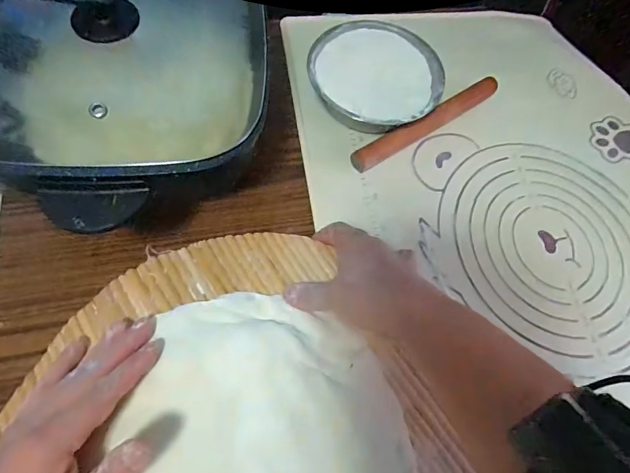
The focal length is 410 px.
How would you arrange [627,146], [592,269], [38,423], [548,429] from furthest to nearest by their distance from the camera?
1. [627,146]
2. [592,269]
3. [38,423]
4. [548,429]

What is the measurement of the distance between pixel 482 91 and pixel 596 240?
0.796 ft

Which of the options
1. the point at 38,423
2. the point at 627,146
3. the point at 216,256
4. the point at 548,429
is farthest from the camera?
the point at 627,146

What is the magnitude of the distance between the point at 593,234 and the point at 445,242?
183 millimetres

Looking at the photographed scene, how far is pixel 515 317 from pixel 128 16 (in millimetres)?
505

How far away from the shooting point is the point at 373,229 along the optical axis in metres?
0.483

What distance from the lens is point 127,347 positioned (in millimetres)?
289

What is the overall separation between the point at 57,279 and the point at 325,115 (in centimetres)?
37.2

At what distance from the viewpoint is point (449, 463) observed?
0.976ft

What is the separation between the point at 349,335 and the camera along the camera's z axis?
1.052 feet

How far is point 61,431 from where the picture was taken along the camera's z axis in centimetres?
23.7

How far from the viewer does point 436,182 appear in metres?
0.520

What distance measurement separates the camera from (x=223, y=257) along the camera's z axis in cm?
34.7

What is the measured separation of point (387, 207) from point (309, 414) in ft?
0.915

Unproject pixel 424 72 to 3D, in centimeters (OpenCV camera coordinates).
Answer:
(14.0, -21.1, 52.4)

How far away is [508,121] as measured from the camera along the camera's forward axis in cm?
55.9

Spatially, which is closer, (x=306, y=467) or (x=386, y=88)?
(x=306, y=467)

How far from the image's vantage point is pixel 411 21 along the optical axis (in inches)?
22.80

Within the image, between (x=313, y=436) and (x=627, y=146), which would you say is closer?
(x=313, y=436)

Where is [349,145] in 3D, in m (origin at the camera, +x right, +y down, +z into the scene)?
(0.044, -0.117, 0.530)

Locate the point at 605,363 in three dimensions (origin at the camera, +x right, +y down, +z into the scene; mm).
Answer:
(314, 137, 441)

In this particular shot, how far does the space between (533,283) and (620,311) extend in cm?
9.9

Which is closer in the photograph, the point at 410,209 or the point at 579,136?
the point at 410,209
